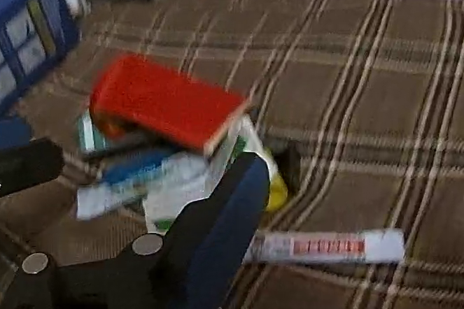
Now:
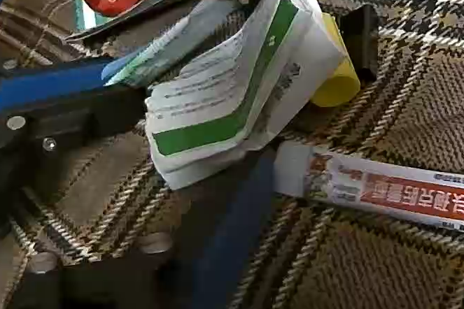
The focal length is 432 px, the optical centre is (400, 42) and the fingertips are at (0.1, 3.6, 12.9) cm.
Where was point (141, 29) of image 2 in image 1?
[130, 157]
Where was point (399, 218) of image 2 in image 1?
[315, 264]
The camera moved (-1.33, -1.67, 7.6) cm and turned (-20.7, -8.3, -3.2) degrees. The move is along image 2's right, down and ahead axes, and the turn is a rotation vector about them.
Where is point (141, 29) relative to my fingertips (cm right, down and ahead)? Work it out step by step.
Match in image 1: (130, 157)
Lens distortion: too large to triangulate
Depth by eye ≈ 15.7 cm
Right of the camera ≈ -10.9 cm
Down from the camera ≈ -0.5 cm
From the fingertips = (right, down, depth) - fingertips = (-10.9, -0.5, 15.7) - (0.1, 3.6, 12.9) = (-11.0, -4.1, 2.8) cm
Would closing now pinch that exact spot? no
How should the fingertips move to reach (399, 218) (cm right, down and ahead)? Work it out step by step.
Match in image 1: (315, 264)
Lens distortion: too large to triangulate
Depth by eye ≈ 10.6 cm
Right of the camera ≈ 0.0 cm
Down from the camera ≈ 4.6 cm
From the fingertips = (right, down, depth) - fingertips = (0.0, 4.6, 10.6) - (0.1, 3.6, 12.9) = (-0.1, 1.0, -2.3) cm
Would closing now pinch that exact spot? yes
